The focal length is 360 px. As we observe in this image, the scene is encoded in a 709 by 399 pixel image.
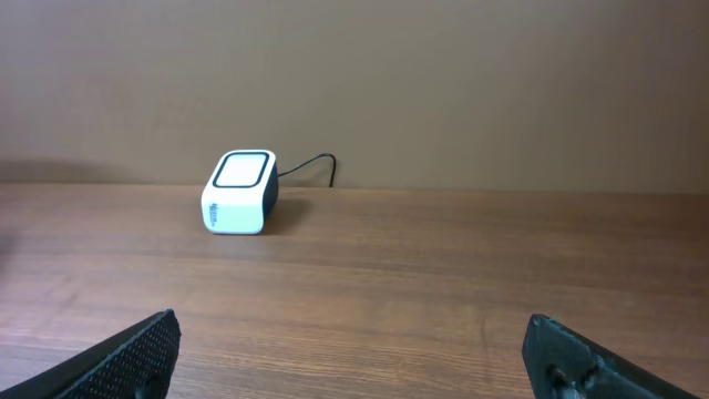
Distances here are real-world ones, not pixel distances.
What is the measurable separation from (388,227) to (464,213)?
122 mm

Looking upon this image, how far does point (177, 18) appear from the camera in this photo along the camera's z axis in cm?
56.1

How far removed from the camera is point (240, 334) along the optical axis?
1.125 ft

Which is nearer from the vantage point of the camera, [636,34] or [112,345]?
[112,345]

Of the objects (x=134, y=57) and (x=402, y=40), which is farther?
(x=134, y=57)

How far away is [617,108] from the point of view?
524 mm

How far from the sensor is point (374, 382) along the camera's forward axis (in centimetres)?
28.9

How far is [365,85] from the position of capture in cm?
56.5

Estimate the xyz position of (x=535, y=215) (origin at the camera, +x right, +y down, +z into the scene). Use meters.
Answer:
(0.269, 0.025, 0.521)

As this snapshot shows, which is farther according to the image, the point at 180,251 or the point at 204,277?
the point at 180,251

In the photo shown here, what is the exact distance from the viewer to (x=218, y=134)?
642mm

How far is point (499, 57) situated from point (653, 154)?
0.286 m

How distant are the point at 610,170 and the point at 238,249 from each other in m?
0.580

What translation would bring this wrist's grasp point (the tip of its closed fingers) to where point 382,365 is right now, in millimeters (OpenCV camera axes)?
(27, 106, 209)

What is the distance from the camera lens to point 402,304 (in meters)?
0.370

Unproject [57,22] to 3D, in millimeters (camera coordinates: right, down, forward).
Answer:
(-489, -293, 593)

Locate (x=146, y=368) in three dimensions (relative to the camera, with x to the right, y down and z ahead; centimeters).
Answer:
(-4.6, 3.8, 8.1)

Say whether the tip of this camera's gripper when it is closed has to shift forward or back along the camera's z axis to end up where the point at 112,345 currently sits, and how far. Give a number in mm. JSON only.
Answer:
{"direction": "back", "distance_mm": 23}

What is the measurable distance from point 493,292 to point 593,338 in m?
0.094

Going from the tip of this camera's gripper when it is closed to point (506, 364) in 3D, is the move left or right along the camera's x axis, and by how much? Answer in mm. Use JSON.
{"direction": "right", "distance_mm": 131}

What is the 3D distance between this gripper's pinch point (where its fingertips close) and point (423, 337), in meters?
0.261

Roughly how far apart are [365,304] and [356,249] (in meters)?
0.102

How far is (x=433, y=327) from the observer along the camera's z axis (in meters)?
0.340

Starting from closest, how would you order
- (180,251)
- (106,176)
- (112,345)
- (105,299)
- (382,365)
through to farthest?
(112,345), (382,365), (105,299), (180,251), (106,176)

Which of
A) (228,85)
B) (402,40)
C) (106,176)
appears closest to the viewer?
(402,40)

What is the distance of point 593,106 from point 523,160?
0.121m

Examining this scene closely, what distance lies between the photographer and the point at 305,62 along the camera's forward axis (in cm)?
56.3
